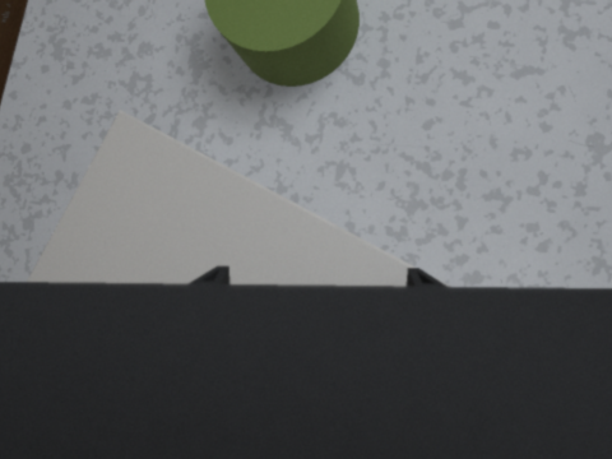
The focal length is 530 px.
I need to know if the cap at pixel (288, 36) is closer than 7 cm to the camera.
no
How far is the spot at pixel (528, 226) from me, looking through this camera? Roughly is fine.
About 18 cm.
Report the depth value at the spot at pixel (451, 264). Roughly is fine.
About 18 cm.
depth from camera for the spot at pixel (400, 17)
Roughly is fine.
The spot at pixel (400, 17) sits about 20 cm away.
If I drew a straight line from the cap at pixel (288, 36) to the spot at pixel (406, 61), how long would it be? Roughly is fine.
Roughly 5 cm in a straight line.
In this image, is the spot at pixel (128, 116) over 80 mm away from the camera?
yes
